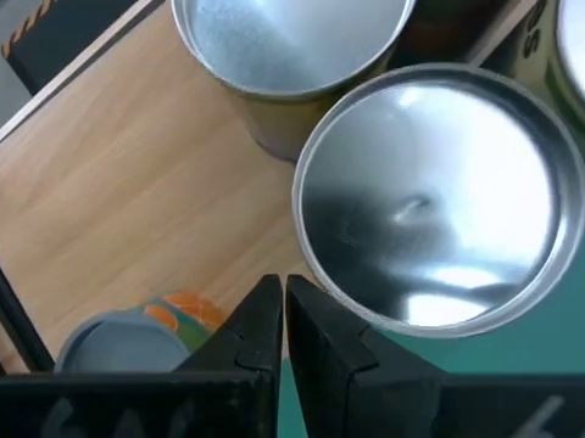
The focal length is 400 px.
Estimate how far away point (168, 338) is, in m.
0.159
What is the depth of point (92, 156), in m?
0.226
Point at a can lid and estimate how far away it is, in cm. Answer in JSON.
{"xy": [440, 189], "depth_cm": 11.1}
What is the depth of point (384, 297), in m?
0.113
